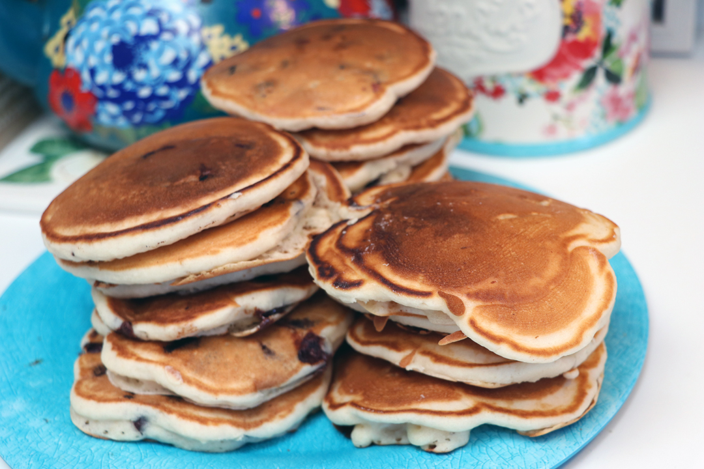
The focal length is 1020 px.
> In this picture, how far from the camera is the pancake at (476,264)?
About 34.8 cm
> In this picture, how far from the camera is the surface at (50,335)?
About 42.6 cm
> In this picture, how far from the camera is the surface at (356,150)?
About 41.4 cm
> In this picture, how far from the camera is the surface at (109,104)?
About 51.6 cm
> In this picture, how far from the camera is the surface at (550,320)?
About 33.3 cm
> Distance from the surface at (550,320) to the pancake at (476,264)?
About 3.3 cm
